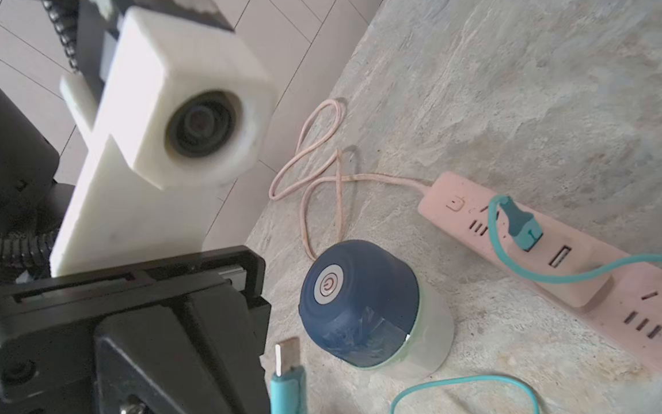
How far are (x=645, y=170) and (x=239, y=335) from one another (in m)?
0.300

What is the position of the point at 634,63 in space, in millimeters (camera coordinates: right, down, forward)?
(233, -99, 333)

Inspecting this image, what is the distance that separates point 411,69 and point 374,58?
11.1 centimetres

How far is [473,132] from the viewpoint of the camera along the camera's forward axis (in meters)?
0.421

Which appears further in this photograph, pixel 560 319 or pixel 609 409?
pixel 560 319

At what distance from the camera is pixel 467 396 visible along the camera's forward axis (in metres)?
0.287

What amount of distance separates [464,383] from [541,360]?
0.193 ft

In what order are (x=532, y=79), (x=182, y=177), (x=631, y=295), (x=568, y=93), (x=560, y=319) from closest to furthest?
(x=182, y=177)
(x=631, y=295)
(x=560, y=319)
(x=568, y=93)
(x=532, y=79)

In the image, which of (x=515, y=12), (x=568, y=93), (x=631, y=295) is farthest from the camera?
(x=515, y=12)

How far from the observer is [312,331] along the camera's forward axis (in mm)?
282

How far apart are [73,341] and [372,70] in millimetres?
595

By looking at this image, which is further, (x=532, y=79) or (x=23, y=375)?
(x=532, y=79)

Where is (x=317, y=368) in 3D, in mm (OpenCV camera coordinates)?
(-16, 171, 417)

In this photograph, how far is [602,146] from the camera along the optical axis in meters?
0.316

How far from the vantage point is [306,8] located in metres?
0.730

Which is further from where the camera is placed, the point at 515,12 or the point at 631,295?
the point at 515,12

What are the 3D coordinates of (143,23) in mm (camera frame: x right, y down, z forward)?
(-39, -34, 84)

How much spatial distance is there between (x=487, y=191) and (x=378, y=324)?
0.486 feet

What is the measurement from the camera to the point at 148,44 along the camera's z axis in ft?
0.269

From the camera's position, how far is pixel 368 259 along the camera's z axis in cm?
27.4

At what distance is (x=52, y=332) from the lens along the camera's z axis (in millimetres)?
106

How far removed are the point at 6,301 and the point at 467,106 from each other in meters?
0.431

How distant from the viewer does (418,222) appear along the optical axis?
16.36 inches
